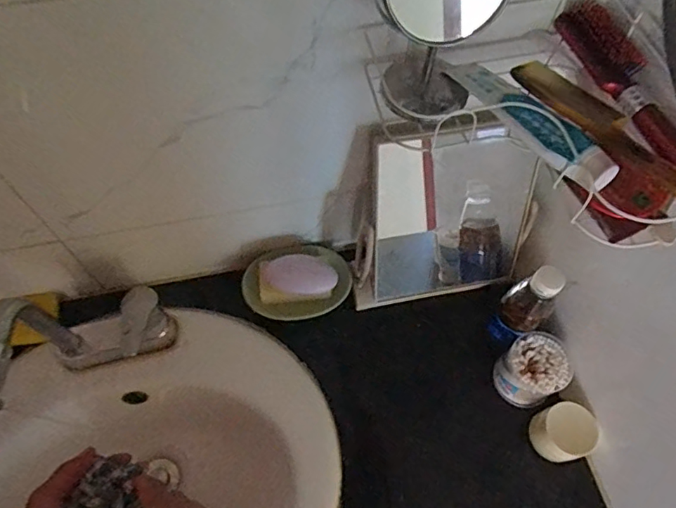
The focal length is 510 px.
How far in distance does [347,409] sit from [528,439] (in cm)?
23.3

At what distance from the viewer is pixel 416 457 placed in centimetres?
64.0

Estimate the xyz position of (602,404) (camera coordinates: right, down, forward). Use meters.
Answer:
(0.317, 0.181, 0.607)

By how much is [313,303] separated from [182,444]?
0.300 m

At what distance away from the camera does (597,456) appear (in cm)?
60.7

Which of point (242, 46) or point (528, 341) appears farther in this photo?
point (528, 341)

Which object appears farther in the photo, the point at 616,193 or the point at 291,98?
the point at 291,98

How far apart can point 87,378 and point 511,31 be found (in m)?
0.641

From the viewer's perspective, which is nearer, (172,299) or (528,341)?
(528,341)

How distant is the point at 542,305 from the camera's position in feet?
1.967

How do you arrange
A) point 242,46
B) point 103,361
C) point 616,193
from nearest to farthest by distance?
point 616,193
point 242,46
point 103,361

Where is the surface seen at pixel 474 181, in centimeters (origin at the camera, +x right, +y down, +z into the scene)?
(19.2, -10.2, 71.3)

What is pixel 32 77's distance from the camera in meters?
0.449

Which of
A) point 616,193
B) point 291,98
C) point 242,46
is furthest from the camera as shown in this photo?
point 291,98

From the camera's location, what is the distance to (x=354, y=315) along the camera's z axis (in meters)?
0.720

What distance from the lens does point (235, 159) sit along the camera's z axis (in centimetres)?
55.6

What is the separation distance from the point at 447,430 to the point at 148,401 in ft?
1.326

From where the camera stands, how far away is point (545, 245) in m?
0.641

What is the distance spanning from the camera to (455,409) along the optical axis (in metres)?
0.666

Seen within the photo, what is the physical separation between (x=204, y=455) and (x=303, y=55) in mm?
570

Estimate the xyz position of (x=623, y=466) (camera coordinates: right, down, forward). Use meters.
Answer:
(0.324, 0.241, 0.575)

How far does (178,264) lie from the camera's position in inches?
28.05

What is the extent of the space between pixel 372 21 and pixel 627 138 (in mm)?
229
